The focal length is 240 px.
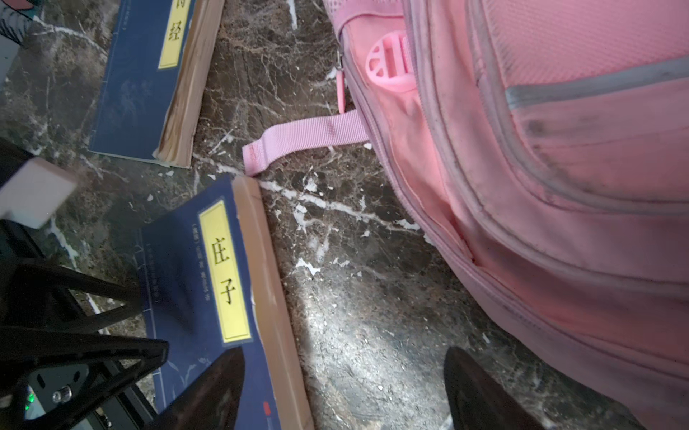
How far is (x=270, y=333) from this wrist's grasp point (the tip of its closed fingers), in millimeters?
83

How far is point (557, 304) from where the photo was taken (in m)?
0.110

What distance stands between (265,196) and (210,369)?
136 millimetres

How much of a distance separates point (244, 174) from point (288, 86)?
7.8 cm

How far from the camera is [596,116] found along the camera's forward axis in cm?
9.4

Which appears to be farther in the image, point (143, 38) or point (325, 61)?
point (143, 38)

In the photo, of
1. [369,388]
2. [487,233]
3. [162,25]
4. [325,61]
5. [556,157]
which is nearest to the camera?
[556,157]

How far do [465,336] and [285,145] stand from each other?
0.170 m

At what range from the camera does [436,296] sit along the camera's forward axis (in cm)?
15.6

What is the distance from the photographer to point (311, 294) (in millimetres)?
179

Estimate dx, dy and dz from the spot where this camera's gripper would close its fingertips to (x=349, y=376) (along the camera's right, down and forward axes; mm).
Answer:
(6, 49, 73)

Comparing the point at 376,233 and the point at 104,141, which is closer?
the point at 376,233

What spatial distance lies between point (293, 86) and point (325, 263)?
0.454ft

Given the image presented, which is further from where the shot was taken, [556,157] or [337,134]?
[337,134]

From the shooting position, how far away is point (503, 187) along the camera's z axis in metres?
0.114

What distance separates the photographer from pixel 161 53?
22.2 cm

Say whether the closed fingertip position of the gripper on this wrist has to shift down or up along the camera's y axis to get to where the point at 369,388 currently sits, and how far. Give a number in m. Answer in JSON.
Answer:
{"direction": "down", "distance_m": 0.054}

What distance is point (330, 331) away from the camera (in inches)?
6.83

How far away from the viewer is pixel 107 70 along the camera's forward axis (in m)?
0.250

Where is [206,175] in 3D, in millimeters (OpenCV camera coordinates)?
(-121, -39, 216)

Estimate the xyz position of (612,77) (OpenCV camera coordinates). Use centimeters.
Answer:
(10.6, -5.4, 9.5)

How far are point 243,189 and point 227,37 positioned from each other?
14.8 cm

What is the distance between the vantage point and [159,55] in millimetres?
223

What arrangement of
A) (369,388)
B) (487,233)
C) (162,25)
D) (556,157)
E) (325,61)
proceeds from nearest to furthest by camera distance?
(556,157)
(487,233)
(369,388)
(325,61)
(162,25)

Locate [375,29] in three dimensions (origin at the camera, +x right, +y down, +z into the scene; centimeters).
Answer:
(2.1, -11.3, 15.0)

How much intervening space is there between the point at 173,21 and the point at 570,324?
0.349 m

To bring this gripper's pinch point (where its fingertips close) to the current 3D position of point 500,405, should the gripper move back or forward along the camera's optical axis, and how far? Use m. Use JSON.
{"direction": "back", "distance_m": 0.034}
